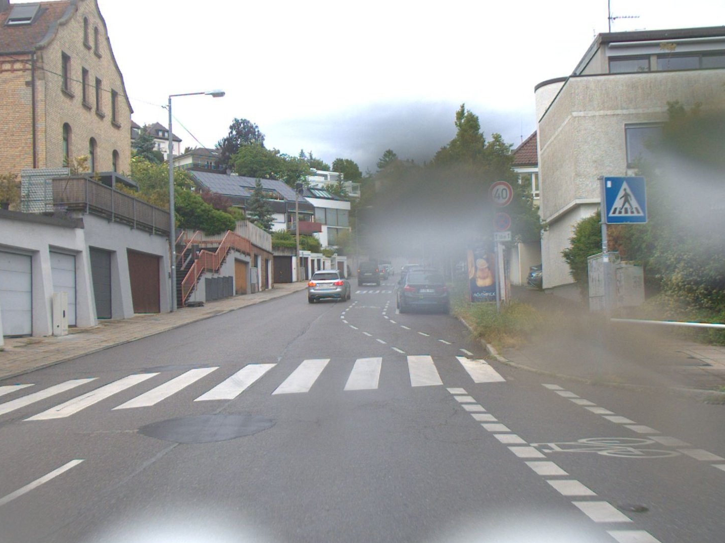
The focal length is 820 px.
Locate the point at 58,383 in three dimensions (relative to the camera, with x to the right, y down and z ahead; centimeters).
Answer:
(-531, 187, 1415)

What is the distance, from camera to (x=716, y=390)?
1187cm

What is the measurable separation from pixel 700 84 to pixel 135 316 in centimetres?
2117

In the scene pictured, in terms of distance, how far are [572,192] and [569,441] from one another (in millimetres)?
21969

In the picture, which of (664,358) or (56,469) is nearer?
(56,469)

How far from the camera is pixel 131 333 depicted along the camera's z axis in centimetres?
2345

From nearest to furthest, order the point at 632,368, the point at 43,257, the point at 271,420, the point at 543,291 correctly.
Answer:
1. the point at 271,420
2. the point at 632,368
3. the point at 43,257
4. the point at 543,291

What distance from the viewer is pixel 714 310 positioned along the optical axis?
57.8 feet

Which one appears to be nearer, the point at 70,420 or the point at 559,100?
the point at 70,420

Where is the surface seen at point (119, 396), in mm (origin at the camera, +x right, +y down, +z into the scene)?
(-3561, 1754, 11898)

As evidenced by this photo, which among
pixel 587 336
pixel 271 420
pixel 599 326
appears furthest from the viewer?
pixel 599 326

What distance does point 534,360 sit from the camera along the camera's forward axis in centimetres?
1513

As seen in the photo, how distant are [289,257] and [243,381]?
2399 inches

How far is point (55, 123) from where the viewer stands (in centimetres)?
3479

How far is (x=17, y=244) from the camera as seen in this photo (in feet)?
68.5

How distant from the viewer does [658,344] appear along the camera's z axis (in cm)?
1644

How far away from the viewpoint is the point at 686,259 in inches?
742

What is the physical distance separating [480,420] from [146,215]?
78.7ft

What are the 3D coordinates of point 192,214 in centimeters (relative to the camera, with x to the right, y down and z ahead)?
(-1077, -345, 5151)

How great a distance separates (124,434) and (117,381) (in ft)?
17.0

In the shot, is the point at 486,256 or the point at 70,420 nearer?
the point at 70,420

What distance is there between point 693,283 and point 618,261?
496 cm

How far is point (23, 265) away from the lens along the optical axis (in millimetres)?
21659
